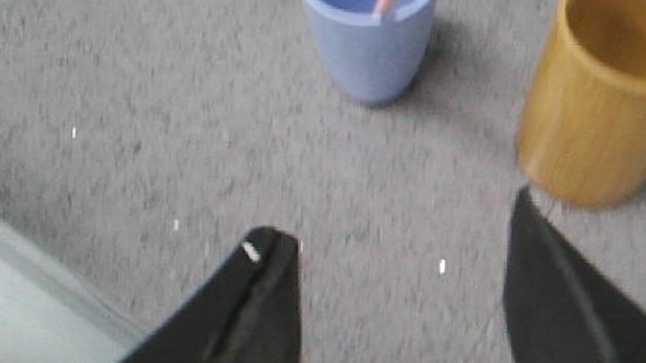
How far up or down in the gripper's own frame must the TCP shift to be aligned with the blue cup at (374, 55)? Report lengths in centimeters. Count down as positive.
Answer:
6
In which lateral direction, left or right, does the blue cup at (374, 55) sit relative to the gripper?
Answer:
left
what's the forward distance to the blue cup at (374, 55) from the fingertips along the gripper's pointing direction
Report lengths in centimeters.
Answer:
28
